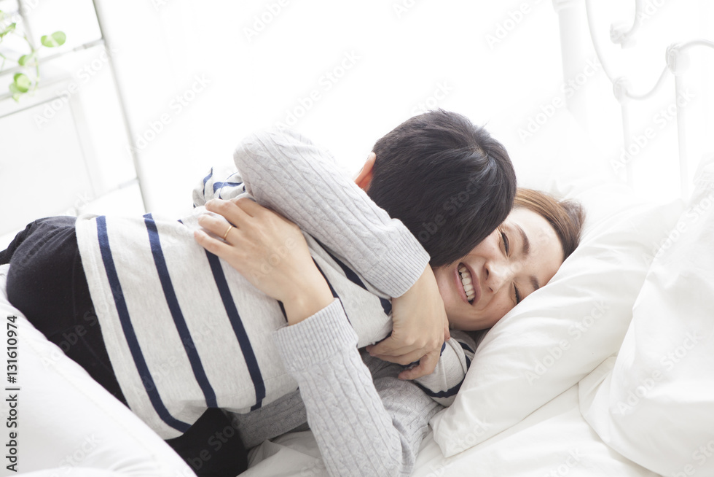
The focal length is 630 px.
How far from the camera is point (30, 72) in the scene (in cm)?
219

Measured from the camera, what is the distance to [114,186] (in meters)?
2.47

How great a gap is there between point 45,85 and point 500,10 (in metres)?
1.56

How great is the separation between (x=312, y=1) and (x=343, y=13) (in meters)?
0.13

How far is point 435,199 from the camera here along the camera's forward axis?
39.4 inches

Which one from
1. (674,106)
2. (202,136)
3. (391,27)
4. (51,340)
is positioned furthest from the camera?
(202,136)

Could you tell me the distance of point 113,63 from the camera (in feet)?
7.75

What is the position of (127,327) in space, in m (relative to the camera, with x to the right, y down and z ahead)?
(-0.32, 0.13, 0.88)

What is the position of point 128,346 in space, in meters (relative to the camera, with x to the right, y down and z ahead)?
(-0.32, 0.15, 0.88)

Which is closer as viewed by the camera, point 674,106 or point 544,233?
point 544,233

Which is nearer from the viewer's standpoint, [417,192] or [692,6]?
[417,192]

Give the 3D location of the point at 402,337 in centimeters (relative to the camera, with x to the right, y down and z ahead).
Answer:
(7, 16, 101)

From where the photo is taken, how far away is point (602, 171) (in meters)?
1.48

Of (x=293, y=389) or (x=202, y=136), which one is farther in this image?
(x=202, y=136)

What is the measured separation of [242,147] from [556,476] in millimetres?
673

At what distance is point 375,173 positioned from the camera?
1.08 metres

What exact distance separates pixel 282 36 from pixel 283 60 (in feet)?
0.28

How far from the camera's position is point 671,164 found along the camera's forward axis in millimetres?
1540

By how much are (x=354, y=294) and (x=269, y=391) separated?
0.20 m

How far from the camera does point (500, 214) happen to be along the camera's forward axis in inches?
41.3

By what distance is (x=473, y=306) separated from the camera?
1.16 metres

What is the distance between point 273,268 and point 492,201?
0.38 metres

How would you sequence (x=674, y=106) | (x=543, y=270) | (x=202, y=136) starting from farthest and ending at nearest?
(x=202, y=136), (x=674, y=106), (x=543, y=270)
